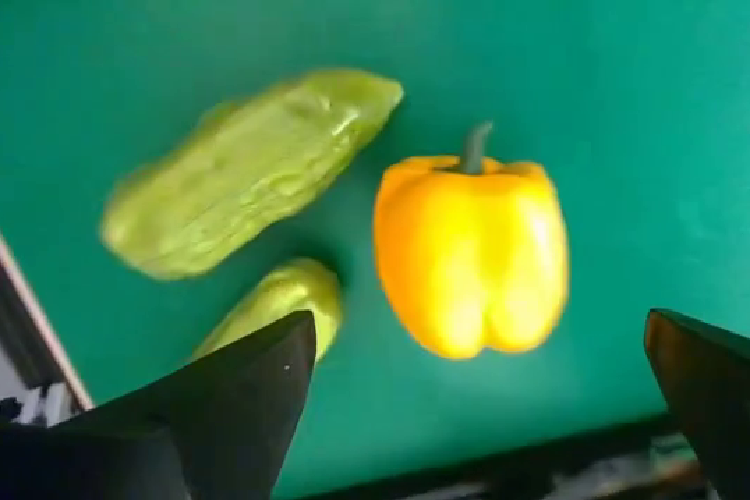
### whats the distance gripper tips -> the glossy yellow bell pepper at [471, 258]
0.056 m.

